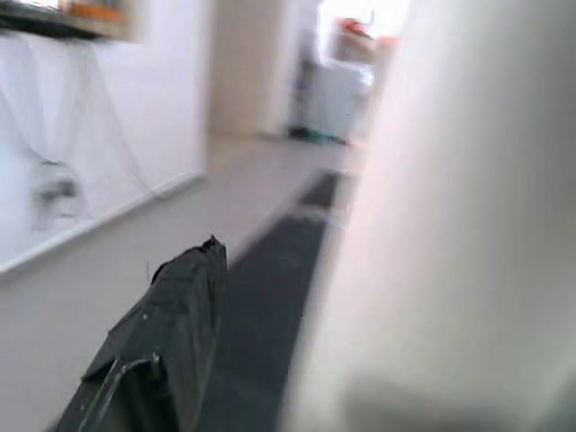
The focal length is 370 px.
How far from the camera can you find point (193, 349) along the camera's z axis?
0.072 meters

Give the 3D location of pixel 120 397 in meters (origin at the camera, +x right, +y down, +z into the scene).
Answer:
(-0.029, 0.031, 0.060)

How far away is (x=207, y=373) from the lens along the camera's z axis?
0.079m

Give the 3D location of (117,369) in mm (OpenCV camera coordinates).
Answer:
(-30, 27, 61)

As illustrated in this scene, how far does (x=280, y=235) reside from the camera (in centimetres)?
50.8

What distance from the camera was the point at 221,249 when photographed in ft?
0.340

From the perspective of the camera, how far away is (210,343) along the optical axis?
81 millimetres

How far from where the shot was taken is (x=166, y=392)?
0.064m

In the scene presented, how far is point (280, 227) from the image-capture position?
20.96 inches

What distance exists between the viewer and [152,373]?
63mm

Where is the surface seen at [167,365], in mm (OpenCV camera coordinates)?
(-22, 27, 64)

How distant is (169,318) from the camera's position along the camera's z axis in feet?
0.229
